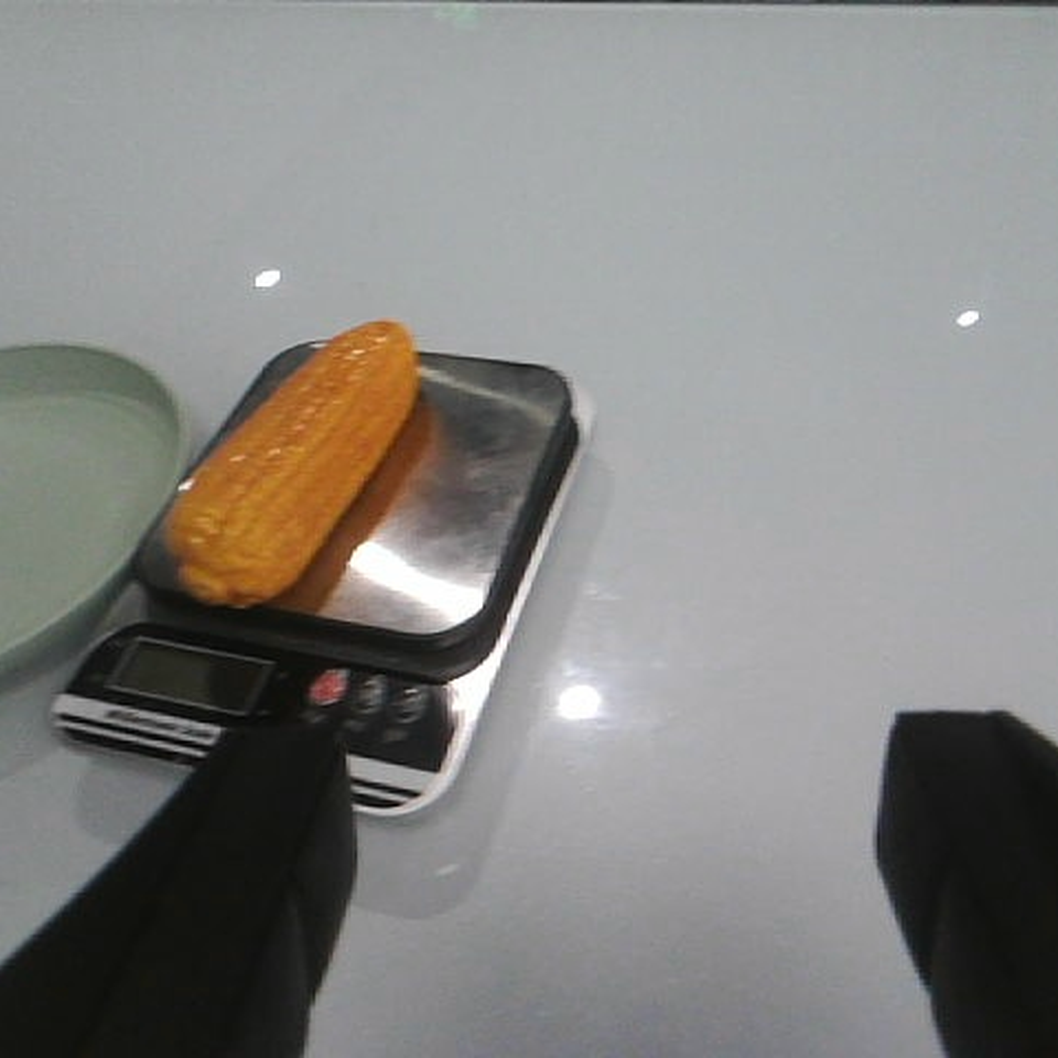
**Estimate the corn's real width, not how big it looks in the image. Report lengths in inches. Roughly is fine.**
2

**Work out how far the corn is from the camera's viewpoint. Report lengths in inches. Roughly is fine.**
14

